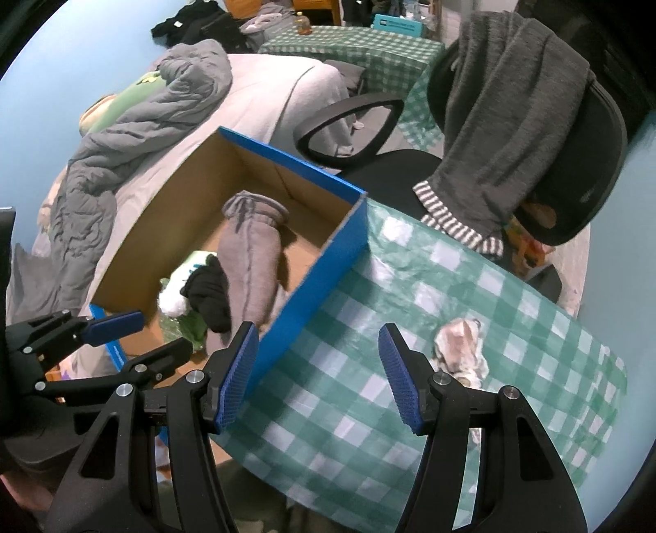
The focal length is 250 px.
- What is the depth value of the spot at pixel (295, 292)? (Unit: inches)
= 7
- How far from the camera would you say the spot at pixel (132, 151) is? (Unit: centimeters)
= 76
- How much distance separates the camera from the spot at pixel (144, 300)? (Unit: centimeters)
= 32
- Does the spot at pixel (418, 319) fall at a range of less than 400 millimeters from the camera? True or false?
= true
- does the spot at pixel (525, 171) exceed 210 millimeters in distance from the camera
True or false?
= true
